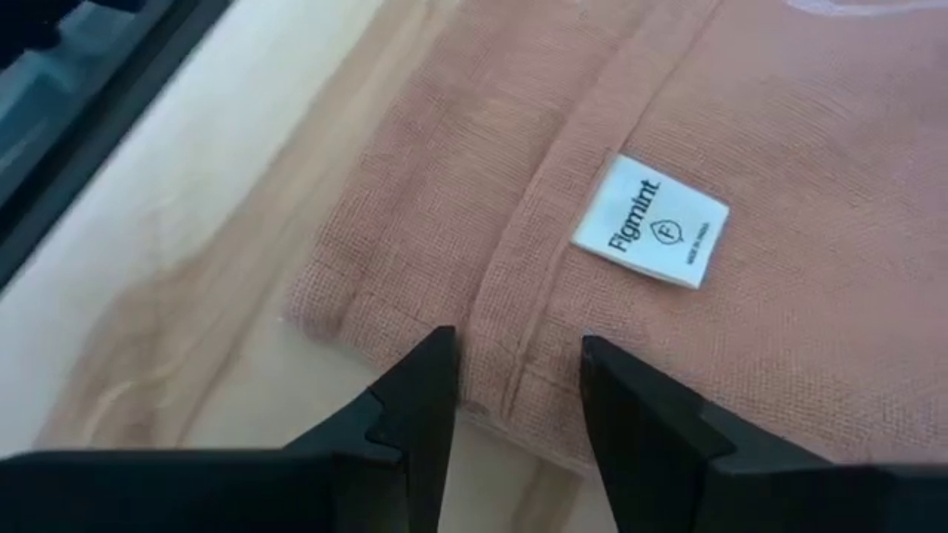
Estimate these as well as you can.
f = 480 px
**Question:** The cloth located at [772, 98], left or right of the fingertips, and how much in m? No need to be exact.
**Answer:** Right by 0.07 metres

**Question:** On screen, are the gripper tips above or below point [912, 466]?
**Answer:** Above

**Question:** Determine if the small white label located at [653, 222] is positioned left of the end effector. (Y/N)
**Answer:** N

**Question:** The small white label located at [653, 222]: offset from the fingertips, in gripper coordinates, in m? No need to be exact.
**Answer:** Right by 0.03 metres / up by 0.03 metres / forward by 0.01 metres

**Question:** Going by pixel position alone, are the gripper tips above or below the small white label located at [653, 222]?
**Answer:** Below

